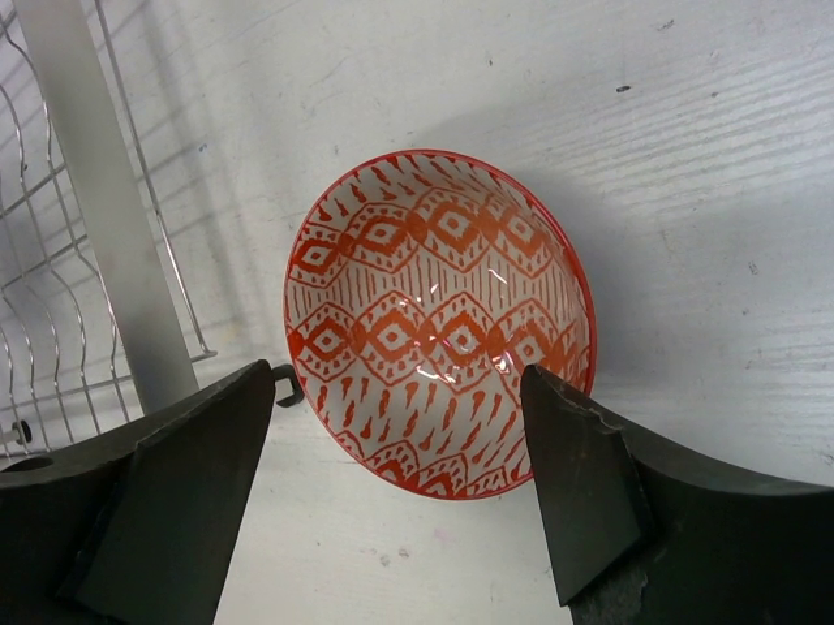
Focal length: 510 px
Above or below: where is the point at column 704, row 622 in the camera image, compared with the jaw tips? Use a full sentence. The point at column 704, row 622 appears below the jaw tips in the camera image.
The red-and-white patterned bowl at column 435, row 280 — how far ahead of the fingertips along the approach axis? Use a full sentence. The axial distance from the jaws to the red-and-white patterned bowl is 0.066 m.
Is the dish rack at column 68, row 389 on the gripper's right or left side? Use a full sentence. For alignment with the dish rack, the direction of travel is left.
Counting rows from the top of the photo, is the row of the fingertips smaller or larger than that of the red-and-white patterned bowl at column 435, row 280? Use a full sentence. The row number is larger for the fingertips.
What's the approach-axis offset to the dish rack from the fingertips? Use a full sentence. In the gripper's forward direction, the gap from the tips to the dish rack measures 0.142 m.
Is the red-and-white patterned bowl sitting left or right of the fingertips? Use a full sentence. Relative to my fingers, the red-and-white patterned bowl is on my right.
